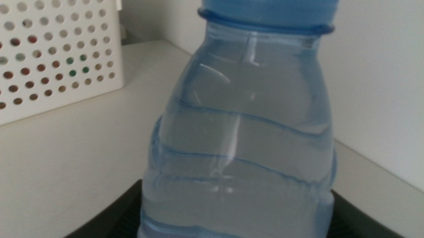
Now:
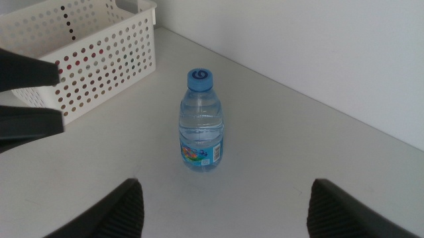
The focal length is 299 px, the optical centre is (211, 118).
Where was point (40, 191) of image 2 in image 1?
out of view
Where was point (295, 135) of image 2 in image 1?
out of view
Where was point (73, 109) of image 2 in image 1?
out of view
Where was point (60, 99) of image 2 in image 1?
out of view
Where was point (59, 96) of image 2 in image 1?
out of view
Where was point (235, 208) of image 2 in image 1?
out of view
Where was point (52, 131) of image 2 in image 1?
moved
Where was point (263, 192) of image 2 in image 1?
out of view
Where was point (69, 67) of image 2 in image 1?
out of view
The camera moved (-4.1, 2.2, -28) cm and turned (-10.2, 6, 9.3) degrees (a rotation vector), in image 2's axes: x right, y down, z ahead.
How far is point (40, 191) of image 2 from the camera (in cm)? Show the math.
Match in image 1: out of view, so can't triangulate
Estimated depth ~ 44.4 cm
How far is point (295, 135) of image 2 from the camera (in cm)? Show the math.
Match in image 1: out of view, so can't triangulate
Estimated depth ~ 54.0 cm
